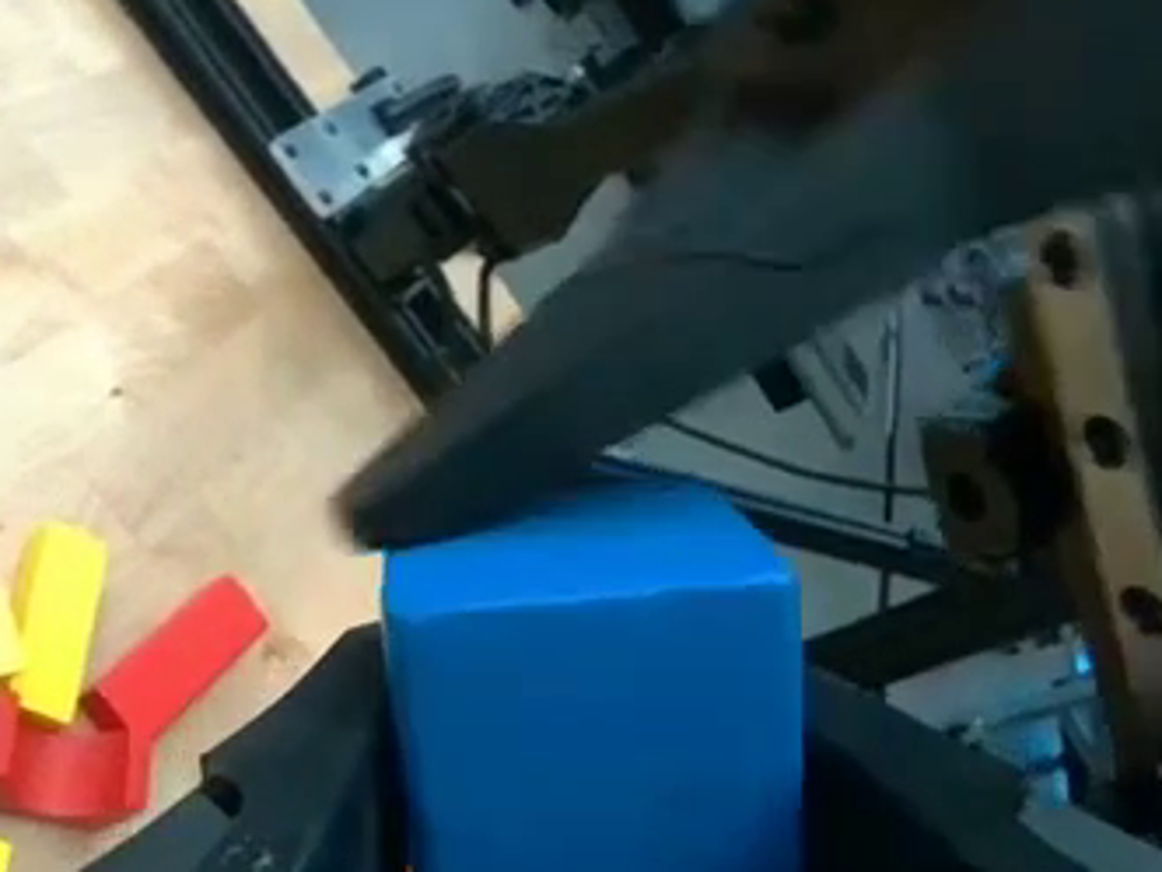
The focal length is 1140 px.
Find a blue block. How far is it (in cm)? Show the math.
Pixel: (593, 625)
Opposite edges: (411, 801), (799, 801)
Size in the image = 799 - 411 = 388 px
True size: about 2.8 cm
Distance = focal length * true size / size in the image = 1140 * 2.8 / 388 = 8.2 cm
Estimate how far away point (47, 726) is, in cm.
39.6
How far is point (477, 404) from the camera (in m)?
0.098
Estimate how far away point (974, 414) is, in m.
0.136
